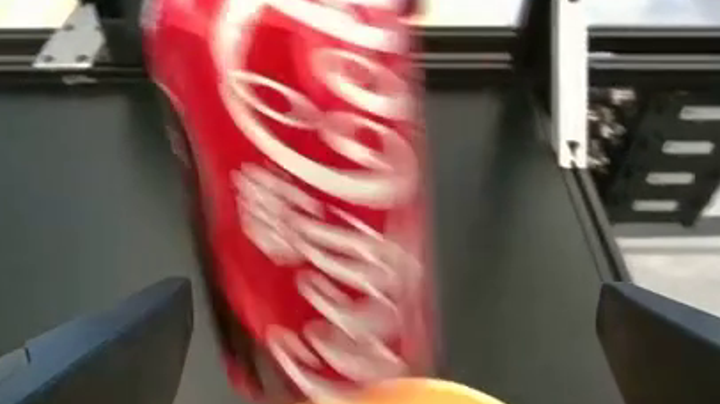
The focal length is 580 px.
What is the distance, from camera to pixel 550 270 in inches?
15.24

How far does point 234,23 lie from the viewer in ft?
0.429

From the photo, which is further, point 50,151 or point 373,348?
point 50,151

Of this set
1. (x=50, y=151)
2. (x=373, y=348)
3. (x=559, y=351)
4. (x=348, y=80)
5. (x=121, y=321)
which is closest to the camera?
(x=121, y=321)

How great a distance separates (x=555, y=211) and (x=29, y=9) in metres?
0.567

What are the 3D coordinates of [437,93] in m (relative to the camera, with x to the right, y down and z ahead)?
(0.070, -0.099, 0.527)

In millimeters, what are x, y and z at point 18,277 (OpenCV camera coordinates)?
(-224, 49, 368)

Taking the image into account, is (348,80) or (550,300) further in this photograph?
(550,300)

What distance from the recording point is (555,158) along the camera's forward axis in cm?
46.7

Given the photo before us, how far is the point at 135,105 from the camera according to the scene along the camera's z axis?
0.501 meters

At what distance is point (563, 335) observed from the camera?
352 mm

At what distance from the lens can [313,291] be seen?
6.25 inches

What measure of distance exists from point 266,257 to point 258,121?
1.53 inches

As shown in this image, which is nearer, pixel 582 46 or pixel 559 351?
pixel 559 351

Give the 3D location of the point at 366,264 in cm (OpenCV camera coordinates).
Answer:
(0.2, 1.7, 15.7)

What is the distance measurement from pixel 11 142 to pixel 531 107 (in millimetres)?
443

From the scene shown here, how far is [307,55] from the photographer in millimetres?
133

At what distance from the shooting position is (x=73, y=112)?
0.493 metres

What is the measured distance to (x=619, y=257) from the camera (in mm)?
396

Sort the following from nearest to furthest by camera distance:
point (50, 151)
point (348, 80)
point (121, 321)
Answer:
point (121, 321) < point (348, 80) < point (50, 151)

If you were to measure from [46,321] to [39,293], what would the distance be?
0.081ft

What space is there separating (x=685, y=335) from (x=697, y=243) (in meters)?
1.640
